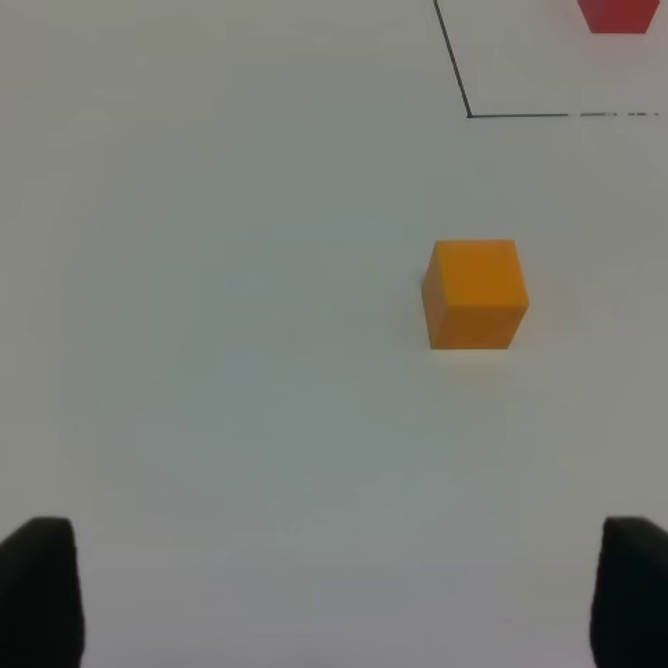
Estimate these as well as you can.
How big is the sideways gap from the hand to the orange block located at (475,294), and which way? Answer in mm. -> right: 69 mm
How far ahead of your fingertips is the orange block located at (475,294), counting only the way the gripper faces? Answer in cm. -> 26.6 cm
